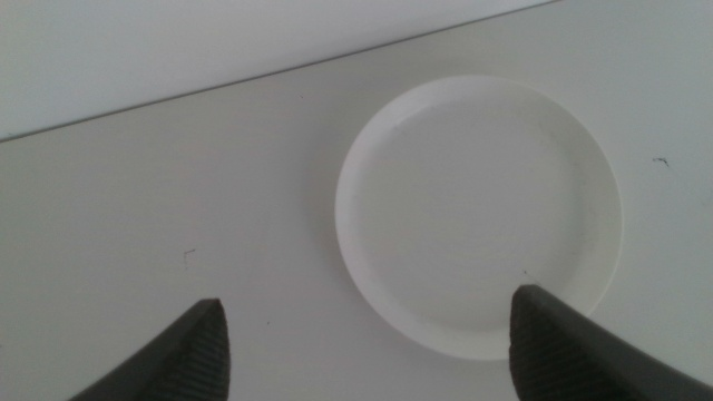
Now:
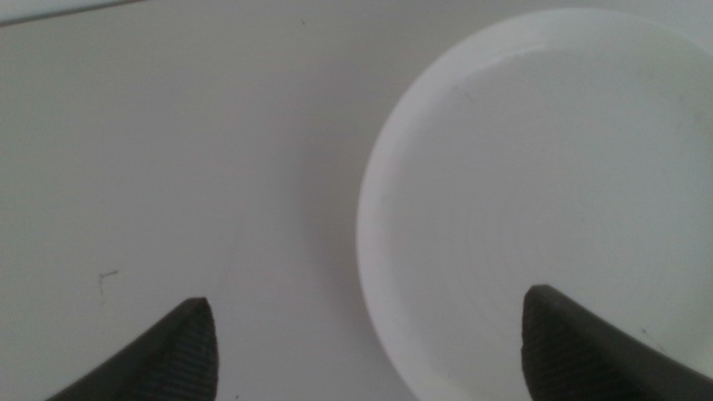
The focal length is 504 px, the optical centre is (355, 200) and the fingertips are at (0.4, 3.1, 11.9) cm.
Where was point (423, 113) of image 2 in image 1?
[375, 144]
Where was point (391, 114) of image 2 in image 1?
[353, 145]
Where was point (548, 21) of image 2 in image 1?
[448, 84]
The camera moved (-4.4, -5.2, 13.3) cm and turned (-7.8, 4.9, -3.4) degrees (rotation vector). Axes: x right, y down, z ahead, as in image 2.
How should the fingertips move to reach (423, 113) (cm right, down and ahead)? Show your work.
In image 1: (375, 144)
Lens distortion: small
Without the rotation = (375, 144) rotated by (7.8, -4.9, 3.4) degrees = (337, 73)
Parallax in x = 337 - 423 = -86 px
Pixels from centre = 337 - 355 = -18 px
Depth = (focal length * move right - pixels from centre * move ahead) / parallax = (504 * (-4.4) - (-18) * 13.3) / (-86) = (-2217.6 - (-239.4)) / (-86) = -1978.2 / (-86) = 23.0 cm
Right of the camera = (x - centre x) * depth / focal length = (423 - 355) * 23.0 / 504 = 3.1 cm
Down from the camera = (y - centre y) * depth / focal length = (113 - 200) * 23.0 / 504 = -4.0 cm
Offset = (right, down, depth) - fingertips = (3.1, -4.0, 23.0) - (0.4, 3.1, 11.9) = (2.7, -7.1, 11.1) cm
Between the fingers? no
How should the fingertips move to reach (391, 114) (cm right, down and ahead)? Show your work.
In image 1: (353, 145)
Lens distortion: small
Without the rotation = (353, 145) rotated by (7.8, -4.9, 3.4) degrees = (315, 72)
Parallax in x = 315 - 391 = -76 px
Pixels from centre = 315 - 355 = -40 px
Depth = (focal length * move right - pixels from centre * move ahead) / parallax = (504 * (-4.4) - (-40) * 13.3) / (-76) = (-2217.6 - (-532)) / (-76) = -1685.6 / (-76) = 22.2 cm
Right of the camera = (x - centre x) * depth / focal length = (391 - 355) * 22.2 / 504 = 1.6 cm
Down from the camera = (y - centre y) * depth / focal length = (114 - 200) * 22.2 / 504 = -3.8 cm
Offset = (right, down, depth) - fingertips = (1.6, -3.8, 22.2) - (0.4, 3.1, 11.9) = (1.2, -6.9, 10.3) cm
Between the fingers? no
